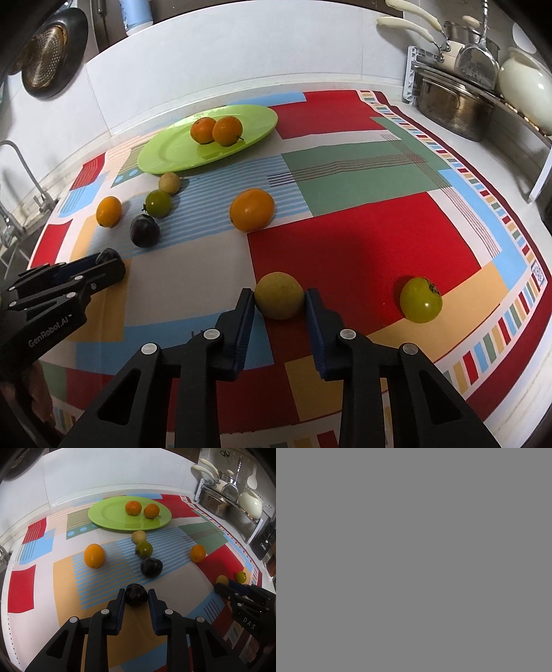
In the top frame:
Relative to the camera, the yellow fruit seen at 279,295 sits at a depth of 10.9 centimetres.
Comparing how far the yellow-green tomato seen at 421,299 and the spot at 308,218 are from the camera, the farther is the spot at 308,218.
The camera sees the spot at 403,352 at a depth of 6.1 centimetres.
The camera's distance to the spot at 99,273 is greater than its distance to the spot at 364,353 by 5.5 centimetres.
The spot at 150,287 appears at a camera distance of 14.3 centimetres.
